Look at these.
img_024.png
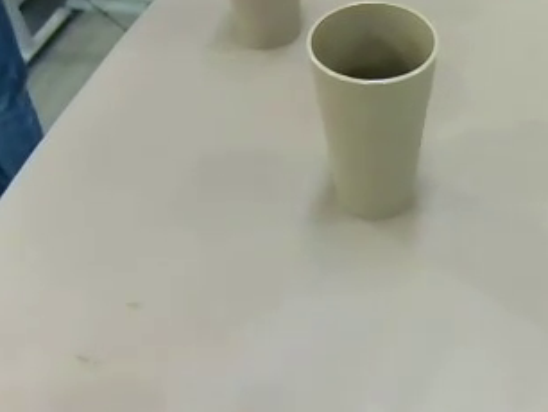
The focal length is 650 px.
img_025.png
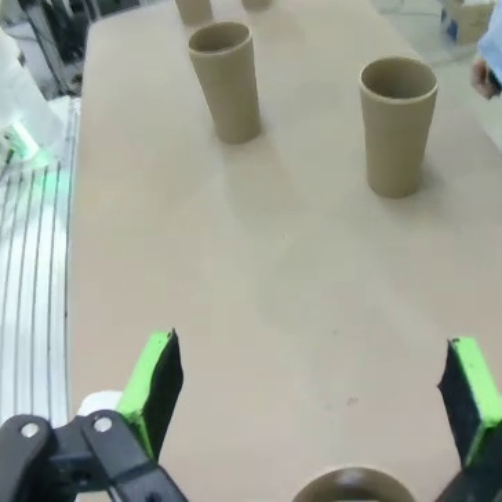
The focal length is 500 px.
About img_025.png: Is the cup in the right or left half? right
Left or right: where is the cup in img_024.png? right
